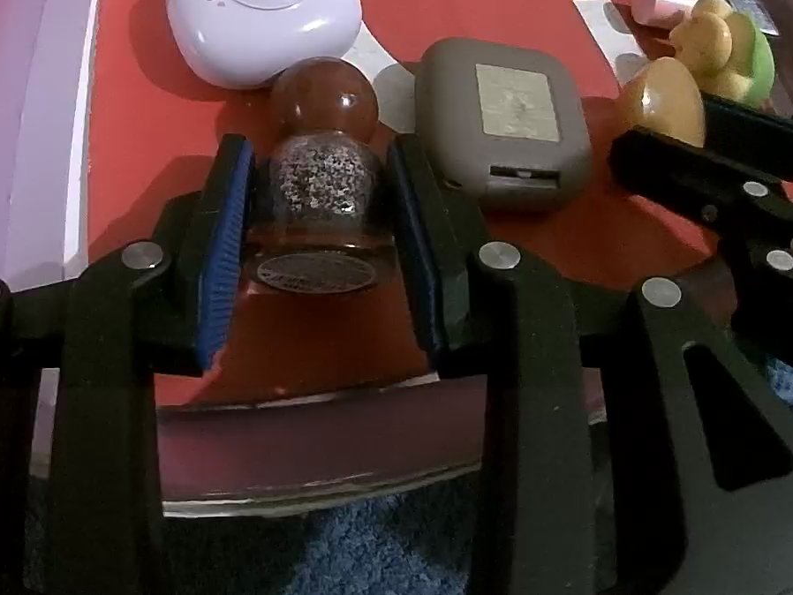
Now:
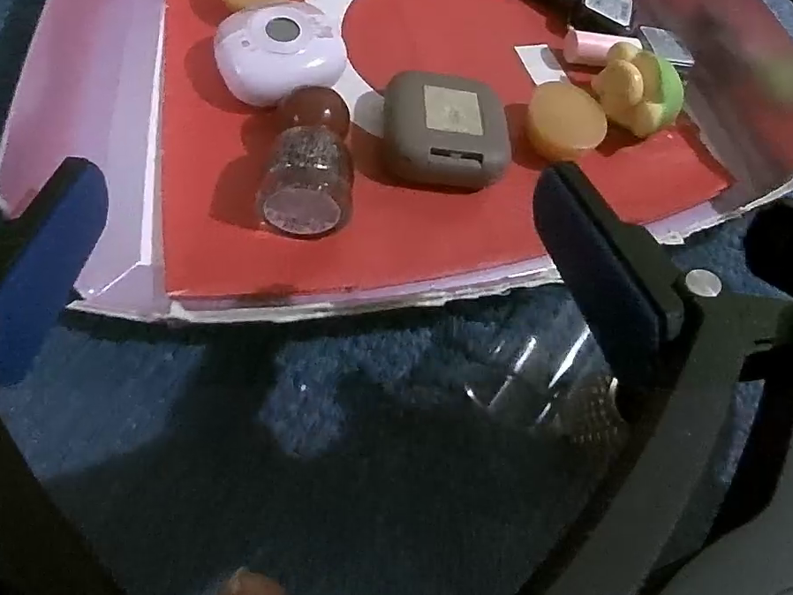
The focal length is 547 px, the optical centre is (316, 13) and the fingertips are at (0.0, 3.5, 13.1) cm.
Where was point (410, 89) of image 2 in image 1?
[455, 69]
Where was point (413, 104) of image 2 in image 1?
[463, 94]
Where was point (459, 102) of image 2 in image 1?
[524, 90]
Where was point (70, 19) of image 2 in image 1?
out of view
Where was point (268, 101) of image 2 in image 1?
[248, 80]
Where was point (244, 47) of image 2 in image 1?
[208, 0]
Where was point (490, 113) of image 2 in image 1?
[564, 106]
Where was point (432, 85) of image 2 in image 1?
[485, 62]
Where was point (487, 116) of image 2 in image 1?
[561, 110]
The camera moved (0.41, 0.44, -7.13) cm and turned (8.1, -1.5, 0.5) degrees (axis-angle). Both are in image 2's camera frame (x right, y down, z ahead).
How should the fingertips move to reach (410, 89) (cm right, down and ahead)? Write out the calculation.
Same point in image 1: (455, 69)
Lens distortion: small
Corrected for the turn = (455, 69) rotated by (-8.1, 1.5, -0.5) degrees = (475, 148)
Disparity in x = 475 − 410 = 65 px
Pixels from centre = 475 − 316 = 159 px
Depth = (focal length × move right − pixels from centre × move ahead) / disparity = (547 × 0.41 − 159 × (-7.13)) / 65 = (224.27 − (-1133.67)) / 65 = 1357.94 / 65 = 20.9 cm
Right of the camera = (x − centre x) × depth / focal length = (410 − 316) × 20.9 / 547 = 3.6 cm
Down from the camera = (y − centre y) × depth / focal length = (89 − 13) × 20.9 / 547 = 2.9 cm
From the fingertips = (right, down, depth) − fingertips = (3.6, 2.9, 20.9) − (0.0, 3.5, 13.1) = (3.6, -0.6, 7.8) cm
Between the fingers? no
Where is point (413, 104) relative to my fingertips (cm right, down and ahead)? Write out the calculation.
Same point in image 1: (463, 94)
Lens distortion: small
Corrected for the turn = (463, 94) rotated by (-8.1, 1.5, -0.5) degrees = (485, 175)
Disparity in x = 485 − 413 = 72 px
Pixels from centre = 485 − 316 = 169 px
Depth = (focal length × move right − pixels from centre × move ahead) / disparity = (547 × 0.41 − 169 × (-7.13)) / 72 = (224.27 − (-1204.97)) / 72 = 1429.24 / 72 = 19.9 cm
Right of the camera ≈ 3.6 cm
Down from the camera ≈ 3.4 cm
From the fingertips = (right, down, depth) − fingertips = (3.6, 3.4, 19.9) − (0.0, 3.5, 13.1) = (3.6, -0.1, 6.8) cm
Between the fingers? no
